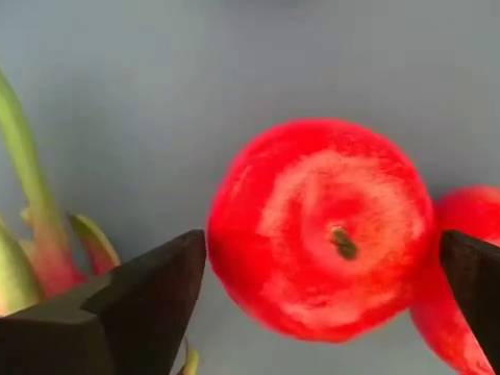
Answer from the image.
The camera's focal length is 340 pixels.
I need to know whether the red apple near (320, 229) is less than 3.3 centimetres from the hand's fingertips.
Yes
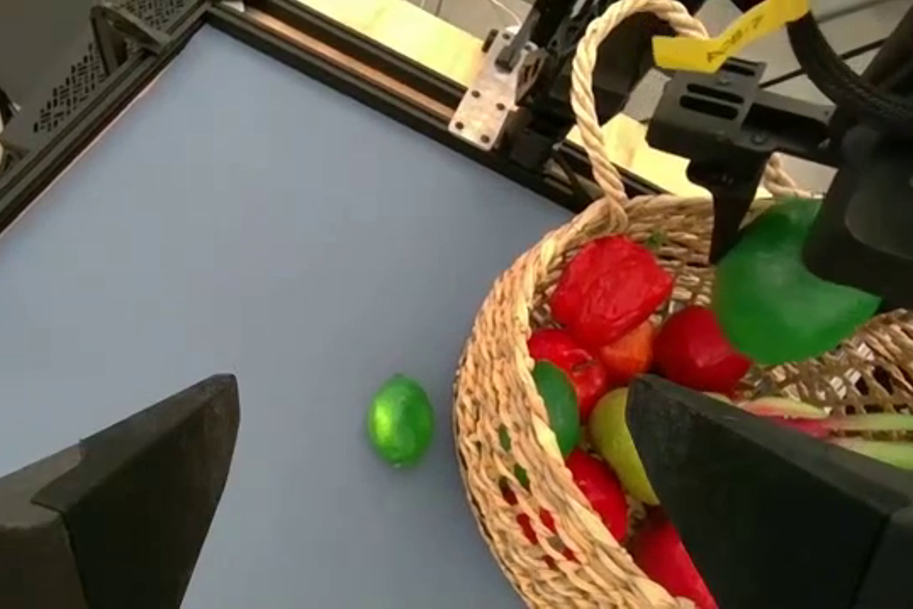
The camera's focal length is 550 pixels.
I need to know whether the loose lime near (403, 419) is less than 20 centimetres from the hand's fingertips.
No
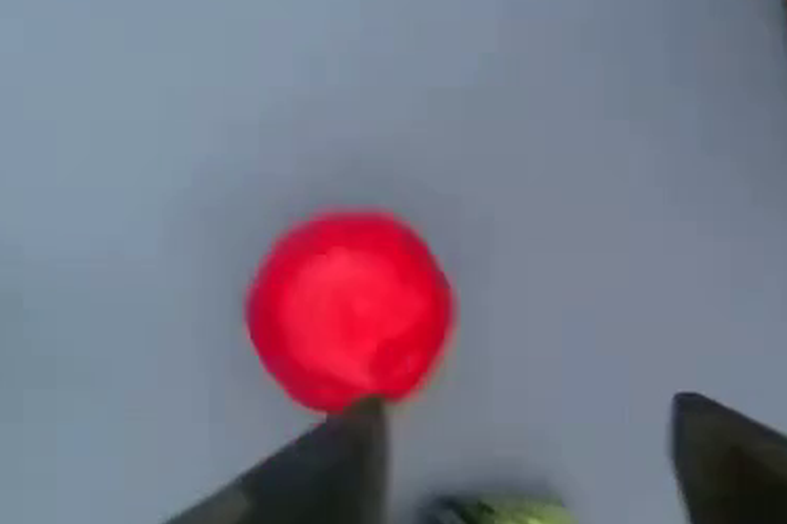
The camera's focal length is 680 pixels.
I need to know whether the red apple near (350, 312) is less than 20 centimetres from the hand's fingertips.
Yes
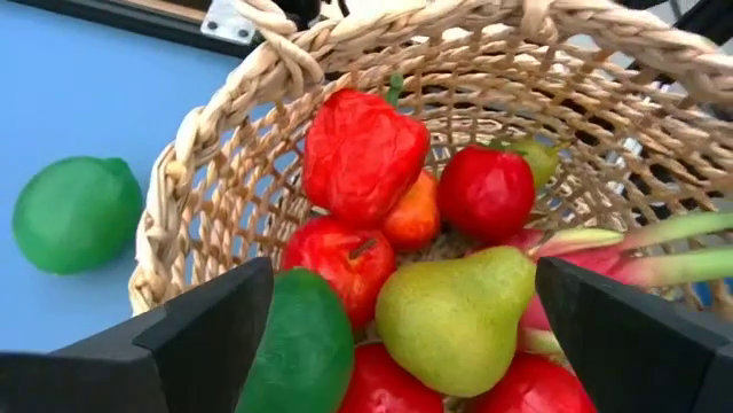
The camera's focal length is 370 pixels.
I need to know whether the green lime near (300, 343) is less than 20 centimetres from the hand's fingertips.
Yes
